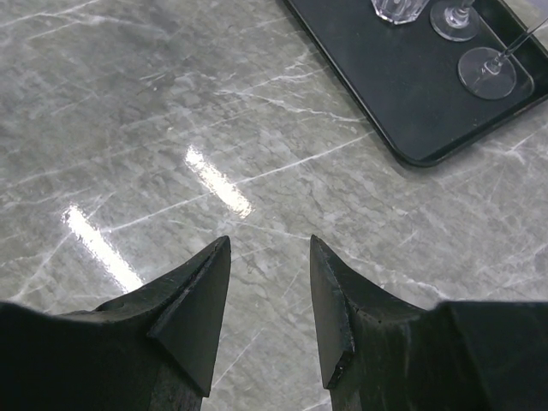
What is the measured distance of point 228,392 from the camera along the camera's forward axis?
30.9 centimetres

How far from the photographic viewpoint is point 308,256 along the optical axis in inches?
13.56

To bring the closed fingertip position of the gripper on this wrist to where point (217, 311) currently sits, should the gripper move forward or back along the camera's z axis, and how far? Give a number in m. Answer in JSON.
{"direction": "back", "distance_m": 0.026}

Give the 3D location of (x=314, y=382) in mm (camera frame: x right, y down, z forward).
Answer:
(32, 168, 315)

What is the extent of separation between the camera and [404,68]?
16.04 inches

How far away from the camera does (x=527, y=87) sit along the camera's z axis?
40.8 centimetres

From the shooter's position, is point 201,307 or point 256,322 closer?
point 201,307

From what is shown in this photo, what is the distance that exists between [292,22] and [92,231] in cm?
33.5

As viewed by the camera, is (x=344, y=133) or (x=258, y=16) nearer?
(x=344, y=133)

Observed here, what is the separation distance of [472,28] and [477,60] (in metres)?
0.046

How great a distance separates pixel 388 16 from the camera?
0.421 meters

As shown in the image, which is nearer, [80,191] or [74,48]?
[80,191]

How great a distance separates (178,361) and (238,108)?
338 millimetres

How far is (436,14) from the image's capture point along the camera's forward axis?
0.428 meters

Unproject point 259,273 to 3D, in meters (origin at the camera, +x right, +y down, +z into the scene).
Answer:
(-0.021, 0.070, 0.337)

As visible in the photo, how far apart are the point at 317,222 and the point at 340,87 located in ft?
0.541

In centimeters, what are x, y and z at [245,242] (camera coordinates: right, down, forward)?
(-3.6, 4.0, 34.4)

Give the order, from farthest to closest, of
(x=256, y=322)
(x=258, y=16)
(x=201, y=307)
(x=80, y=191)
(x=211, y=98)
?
(x=258, y=16)
(x=211, y=98)
(x=80, y=191)
(x=256, y=322)
(x=201, y=307)

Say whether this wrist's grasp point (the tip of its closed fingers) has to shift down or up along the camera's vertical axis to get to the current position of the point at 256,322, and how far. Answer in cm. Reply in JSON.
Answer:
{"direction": "down", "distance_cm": 9.6}

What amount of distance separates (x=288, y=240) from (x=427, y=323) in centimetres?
31.2

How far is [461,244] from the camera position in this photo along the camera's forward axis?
35.7 cm

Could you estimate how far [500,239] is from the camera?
1.184 feet

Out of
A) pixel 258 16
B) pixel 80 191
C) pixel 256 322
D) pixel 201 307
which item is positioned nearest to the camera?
pixel 201 307

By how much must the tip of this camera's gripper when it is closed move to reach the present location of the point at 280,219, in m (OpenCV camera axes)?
(0.005, -0.002, 0.203)

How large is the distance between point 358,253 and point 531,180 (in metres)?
0.223

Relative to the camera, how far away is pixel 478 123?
1.288ft

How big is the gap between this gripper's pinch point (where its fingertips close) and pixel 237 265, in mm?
197
